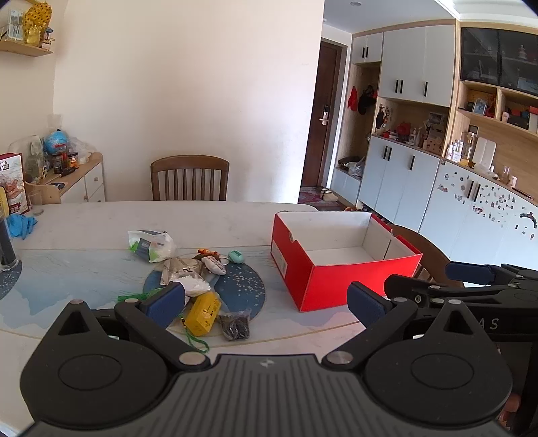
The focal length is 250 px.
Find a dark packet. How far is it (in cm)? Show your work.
Pixel: (235, 326)
Opposite edges: (221, 327), (249, 325)
Apparent size = √((249 - 221)² + (327 - 325)²) = 28 px
Real size ≈ 4.4 cm
Depth = focal length × real size / apparent size = 250 × 4.4 / 28 = 39.3 cm
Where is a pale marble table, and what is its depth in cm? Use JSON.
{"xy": [100, 221], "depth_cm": 64.1}
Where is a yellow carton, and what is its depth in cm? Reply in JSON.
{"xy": [203, 312], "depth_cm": 37.4}
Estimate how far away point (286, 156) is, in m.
1.588
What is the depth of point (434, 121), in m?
2.030
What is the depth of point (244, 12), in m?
1.081
